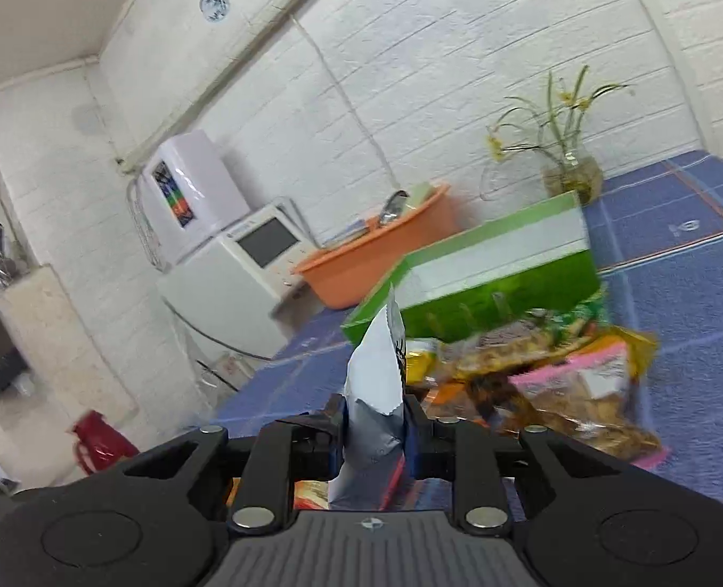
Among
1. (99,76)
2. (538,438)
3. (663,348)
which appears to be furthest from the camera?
(99,76)

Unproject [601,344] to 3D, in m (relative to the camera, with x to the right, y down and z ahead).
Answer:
(0.153, 0.032, 0.219)

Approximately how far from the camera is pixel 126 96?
1.09 m

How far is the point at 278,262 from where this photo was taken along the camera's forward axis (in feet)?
3.03

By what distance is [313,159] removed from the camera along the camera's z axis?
3.038 feet

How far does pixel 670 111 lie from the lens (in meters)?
0.51

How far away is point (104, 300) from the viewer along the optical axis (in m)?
1.01

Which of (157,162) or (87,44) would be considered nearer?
(157,162)

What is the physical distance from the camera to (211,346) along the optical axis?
3.588 feet

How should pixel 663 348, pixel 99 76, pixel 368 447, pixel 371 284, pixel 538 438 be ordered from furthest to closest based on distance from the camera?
pixel 99 76, pixel 371 284, pixel 663 348, pixel 368 447, pixel 538 438

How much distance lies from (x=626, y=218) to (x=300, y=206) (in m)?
0.78

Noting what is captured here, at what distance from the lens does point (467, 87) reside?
68.3 cm

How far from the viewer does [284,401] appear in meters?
0.53

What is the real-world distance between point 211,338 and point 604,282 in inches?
39.36

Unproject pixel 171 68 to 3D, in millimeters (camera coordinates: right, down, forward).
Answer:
(-575, -680, 959)

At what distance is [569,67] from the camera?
22.43 inches

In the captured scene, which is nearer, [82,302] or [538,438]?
[538,438]

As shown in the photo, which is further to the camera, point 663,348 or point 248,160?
point 248,160

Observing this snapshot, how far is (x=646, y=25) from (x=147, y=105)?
4.503 feet

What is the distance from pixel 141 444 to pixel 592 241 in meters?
1.19

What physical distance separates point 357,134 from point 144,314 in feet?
2.73

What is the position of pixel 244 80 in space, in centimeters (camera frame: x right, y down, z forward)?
(-30.5, -55.2, 88.9)

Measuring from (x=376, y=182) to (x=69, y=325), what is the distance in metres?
0.93
